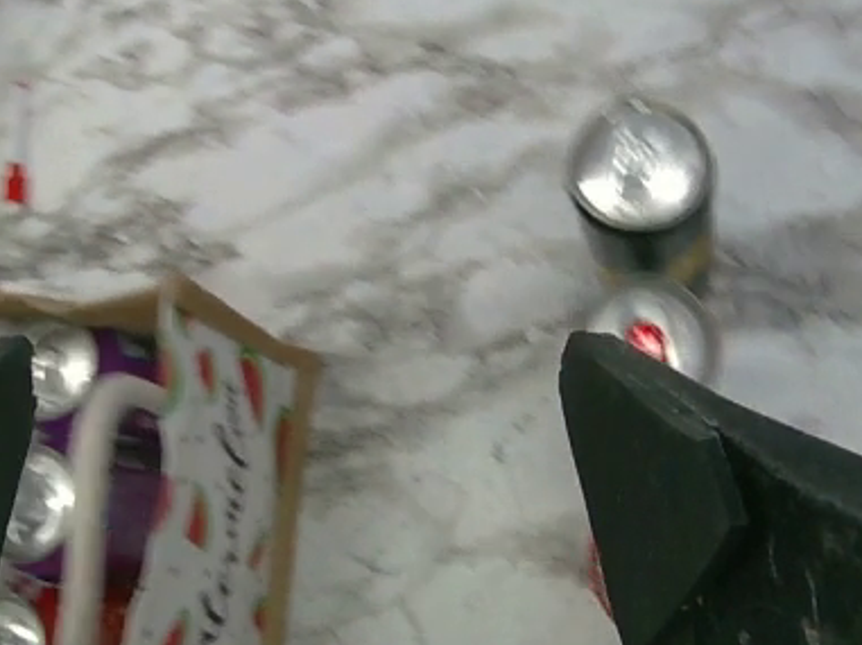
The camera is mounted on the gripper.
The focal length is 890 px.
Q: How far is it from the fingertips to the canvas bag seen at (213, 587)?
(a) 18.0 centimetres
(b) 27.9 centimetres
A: b
